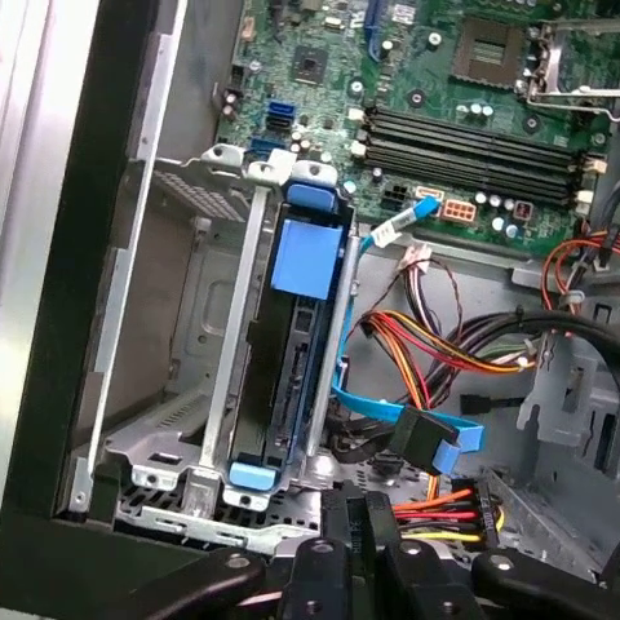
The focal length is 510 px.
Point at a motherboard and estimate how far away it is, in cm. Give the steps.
Pixel: (402, 93)
Edges: (233, 69), (608, 133)
Apparent size = √((608 − 233)² + (133 − 69)²) = 380 px
Real size ≈ 24.0 cm
Depth = focal length × real size / apparent size = 510 × 24.0 / 380 = 32.2 cm
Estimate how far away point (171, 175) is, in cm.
21.6
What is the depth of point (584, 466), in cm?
27.4
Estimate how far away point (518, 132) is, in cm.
32.2
